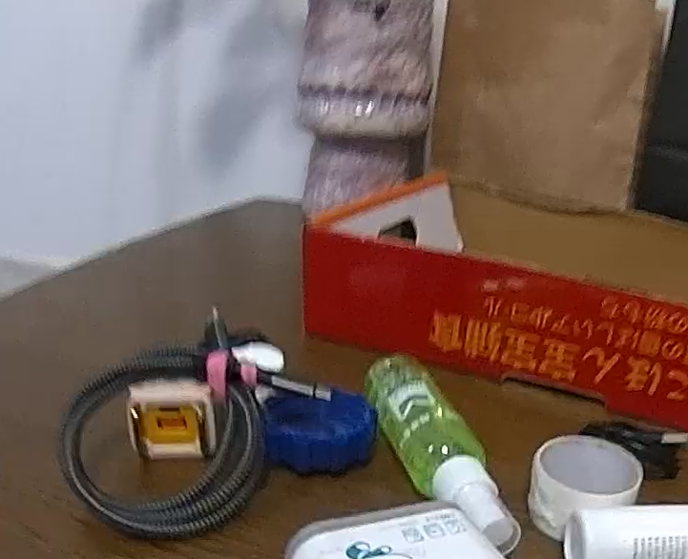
Comparing the red cardboard box at (583, 347) and the small cream charger block at (168, 424), the smaller distance from the camera belongs to the small cream charger block.
Comparing the green spray bottle at (426, 428) and the white spray bottle at (664, 543), the smaller distance from the camera belongs to the white spray bottle.
Comparing the brown paper bag at (545, 90) and the blue screw cap at (321, 438), the smaller distance from the camera belongs to the blue screw cap.
Comparing the surface at (233, 409) and the surface at (561, 224), the smaller distance from the camera belongs to the surface at (233, 409).
Comparing the surface at (272, 417) and the surface at (552, 294), the smaller distance from the camera belongs to the surface at (272, 417).
